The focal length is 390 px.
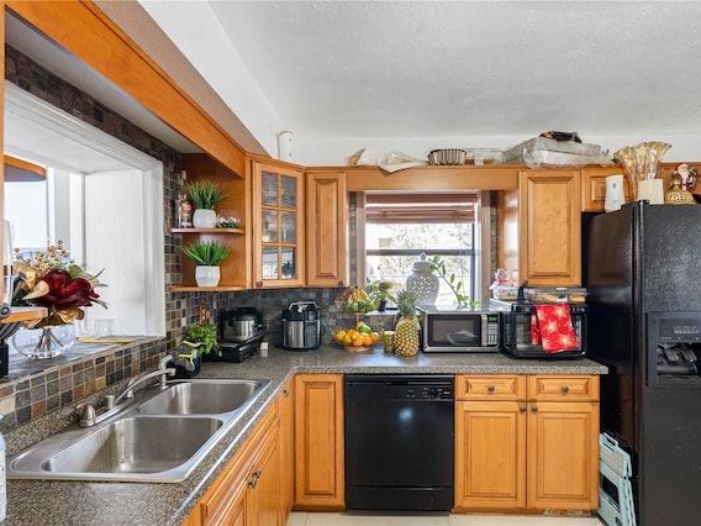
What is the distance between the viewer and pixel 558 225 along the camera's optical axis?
2.49 m

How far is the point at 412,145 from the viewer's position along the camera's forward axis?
3.05m

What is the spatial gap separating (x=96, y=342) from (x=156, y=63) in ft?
4.11

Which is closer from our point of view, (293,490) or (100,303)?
(100,303)

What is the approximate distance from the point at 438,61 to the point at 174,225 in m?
1.63

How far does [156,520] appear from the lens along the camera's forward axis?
88 cm

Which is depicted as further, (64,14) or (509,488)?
(509,488)

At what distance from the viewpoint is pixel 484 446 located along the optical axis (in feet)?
7.34

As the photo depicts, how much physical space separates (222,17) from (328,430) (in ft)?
7.05

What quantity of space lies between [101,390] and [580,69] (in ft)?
8.97

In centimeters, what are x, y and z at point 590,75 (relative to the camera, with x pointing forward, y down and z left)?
(210, -102, -132)

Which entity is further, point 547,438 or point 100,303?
point 547,438

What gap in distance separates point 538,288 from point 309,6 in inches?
82.1

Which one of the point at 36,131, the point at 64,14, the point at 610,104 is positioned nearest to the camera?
the point at 64,14

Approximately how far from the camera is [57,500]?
966mm

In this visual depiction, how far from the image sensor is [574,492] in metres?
2.21

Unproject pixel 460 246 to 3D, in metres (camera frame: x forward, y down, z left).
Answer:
(3.16, -0.14, -0.90)

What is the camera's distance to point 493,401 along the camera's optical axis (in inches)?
88.4

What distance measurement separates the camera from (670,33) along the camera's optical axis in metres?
1.74

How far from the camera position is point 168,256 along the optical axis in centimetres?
209

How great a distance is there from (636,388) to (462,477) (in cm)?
105

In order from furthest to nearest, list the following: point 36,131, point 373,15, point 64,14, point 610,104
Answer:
point 610,104, point 373,15, point 36,131, point 64,14

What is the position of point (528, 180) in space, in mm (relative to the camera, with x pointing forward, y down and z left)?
(2525, -537, -1168)
